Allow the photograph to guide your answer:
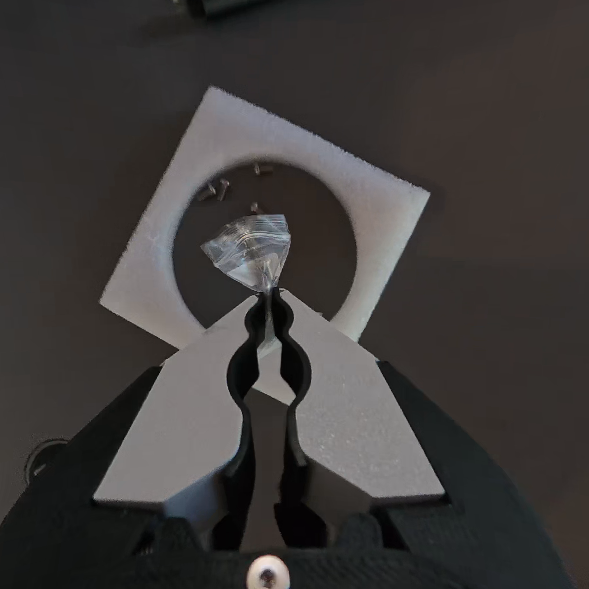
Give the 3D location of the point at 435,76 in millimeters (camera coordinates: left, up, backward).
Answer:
(-69, 106, -196)

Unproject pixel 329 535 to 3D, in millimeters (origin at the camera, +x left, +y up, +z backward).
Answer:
(-16, -114, -163)

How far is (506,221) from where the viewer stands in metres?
0.189

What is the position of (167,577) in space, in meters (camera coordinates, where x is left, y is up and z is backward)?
(0.018, -0.039, -0.046)

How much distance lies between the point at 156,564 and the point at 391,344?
5.89 inches

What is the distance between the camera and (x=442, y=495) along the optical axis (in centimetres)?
6.3

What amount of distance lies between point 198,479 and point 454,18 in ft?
0.780

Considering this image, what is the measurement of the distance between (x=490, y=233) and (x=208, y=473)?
0.178 metres

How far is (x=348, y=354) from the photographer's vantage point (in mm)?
99

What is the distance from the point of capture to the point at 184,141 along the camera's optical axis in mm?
178

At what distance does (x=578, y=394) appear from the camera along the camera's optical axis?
179mm

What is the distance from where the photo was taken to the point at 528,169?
192mm

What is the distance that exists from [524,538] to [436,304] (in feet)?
0.441

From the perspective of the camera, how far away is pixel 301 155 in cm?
18.0

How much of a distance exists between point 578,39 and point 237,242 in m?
0.200

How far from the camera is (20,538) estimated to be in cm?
5.3

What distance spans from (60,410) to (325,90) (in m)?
0.209

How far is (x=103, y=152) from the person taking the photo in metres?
0.188
